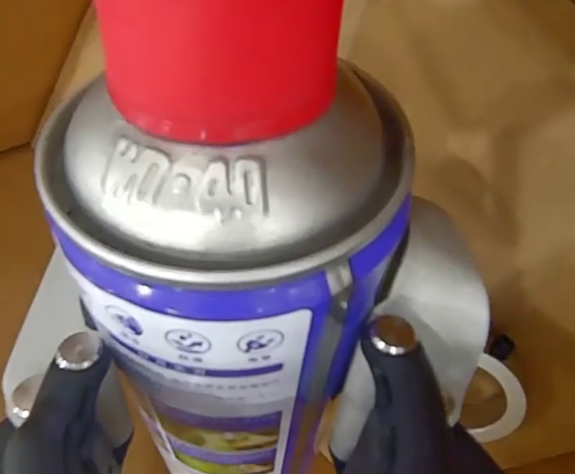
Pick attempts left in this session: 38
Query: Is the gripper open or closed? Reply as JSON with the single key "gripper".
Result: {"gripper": "open"}
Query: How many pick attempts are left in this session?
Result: There are 38 pick attempts left in this session.
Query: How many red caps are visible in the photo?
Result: Just one
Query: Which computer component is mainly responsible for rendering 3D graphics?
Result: The graphics card (GPU)
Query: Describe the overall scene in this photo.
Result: A metal spray can with a red cap and a blue and white label stands upright in the middle of the view. Dark gripper fingers with shiny metal ends reach in from the bottom on either side of it. The background is a plain brown surface that looks like cardboard.
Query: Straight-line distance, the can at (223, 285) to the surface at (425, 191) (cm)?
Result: About 13.6 centimetres
